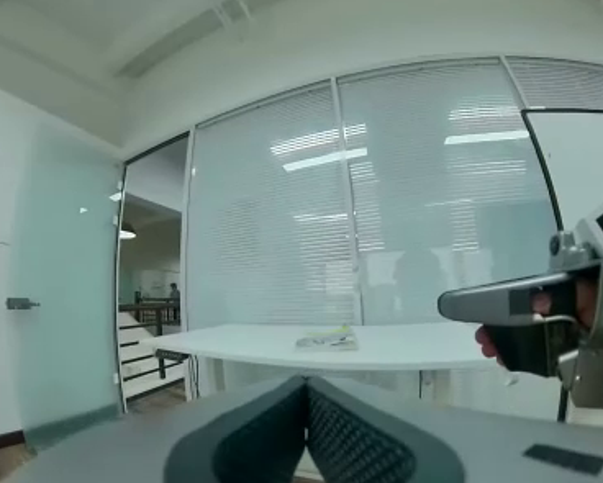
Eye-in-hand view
camera-to-point at (187, 343) distance ... 0.77 m
camera-nearest of the point at (181, 35) and the point at (294, 136) ... the point at (294, 136)
the point at (394, 270) range from camera ... 1.09 m
the point at (338, 216) camera range ... 1.23 m
the point at (362, 154) distance from viewpoint ... 1.23 m
the point at (274, 230) observed depth ... 1.34 m
